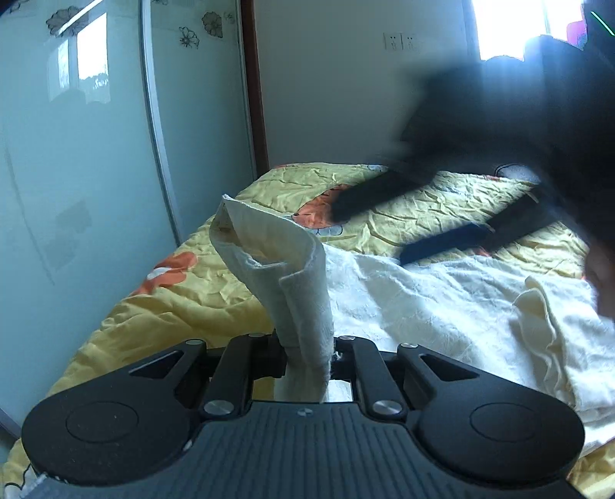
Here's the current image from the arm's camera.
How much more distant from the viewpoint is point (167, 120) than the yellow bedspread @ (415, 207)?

~285 millimetres

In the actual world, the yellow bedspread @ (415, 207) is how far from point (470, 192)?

~187 millimetres

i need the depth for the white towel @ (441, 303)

~242 millimetres

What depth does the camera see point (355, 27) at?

~1058 millimetres

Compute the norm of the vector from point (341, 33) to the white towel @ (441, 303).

~1433 millimetres

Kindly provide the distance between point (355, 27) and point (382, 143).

~642 millimetres

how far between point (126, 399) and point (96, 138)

~689 millimetres

